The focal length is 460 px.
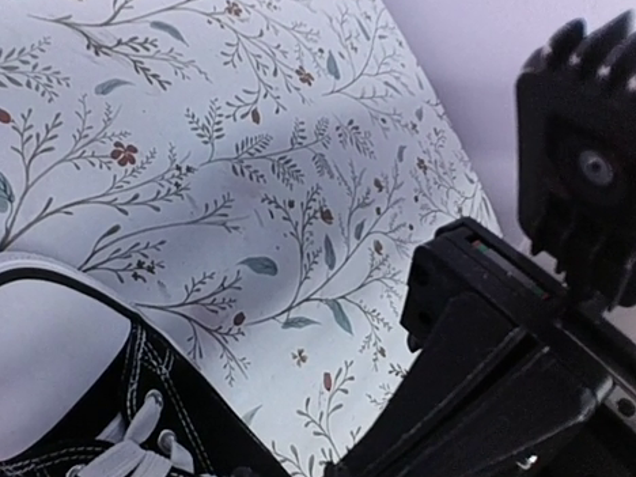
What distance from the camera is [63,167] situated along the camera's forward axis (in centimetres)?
18.0

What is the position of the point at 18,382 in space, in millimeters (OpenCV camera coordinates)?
(-87, 42, 111)

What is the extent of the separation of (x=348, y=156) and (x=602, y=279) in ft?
0.93

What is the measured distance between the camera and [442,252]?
0.14 metres

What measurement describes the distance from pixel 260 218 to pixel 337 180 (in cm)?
8.8

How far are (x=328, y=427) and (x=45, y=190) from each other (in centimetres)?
19.4

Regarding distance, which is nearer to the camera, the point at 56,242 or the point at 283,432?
the point at 56,242

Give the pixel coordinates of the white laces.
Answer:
(137, 468)

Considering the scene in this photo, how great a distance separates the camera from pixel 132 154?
21.1cm

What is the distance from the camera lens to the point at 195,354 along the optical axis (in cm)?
20.4

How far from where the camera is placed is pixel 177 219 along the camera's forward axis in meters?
0.22

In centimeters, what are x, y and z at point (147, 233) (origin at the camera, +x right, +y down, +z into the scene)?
(-7.9, -0.3, 20.4)

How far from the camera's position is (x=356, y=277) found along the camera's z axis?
312mm

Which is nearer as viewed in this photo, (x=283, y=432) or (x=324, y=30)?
(x=283, y=432)

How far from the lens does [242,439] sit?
17.9 centimetres

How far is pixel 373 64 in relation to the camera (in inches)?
17.42

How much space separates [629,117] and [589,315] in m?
0.08

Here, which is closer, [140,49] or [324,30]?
[140,49]
